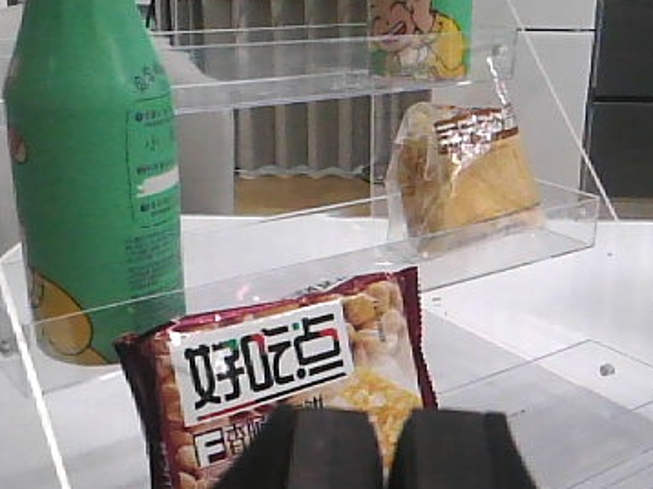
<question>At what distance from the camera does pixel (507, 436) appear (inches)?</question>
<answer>Approximately 4.2 in.</answer>
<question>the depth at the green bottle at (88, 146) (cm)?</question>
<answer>It's about 35.7 cm away.</answer>
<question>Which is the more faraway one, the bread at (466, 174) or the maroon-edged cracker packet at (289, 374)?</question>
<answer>The bread lies farther out.</answer>
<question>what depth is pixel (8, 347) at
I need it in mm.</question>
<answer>Looks like 366 mm.</answer>
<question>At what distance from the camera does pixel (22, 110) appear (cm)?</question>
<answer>The camera is 35.9 cm from pixel (22, 110).</answer>
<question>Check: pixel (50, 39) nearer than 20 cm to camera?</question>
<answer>no</answer>
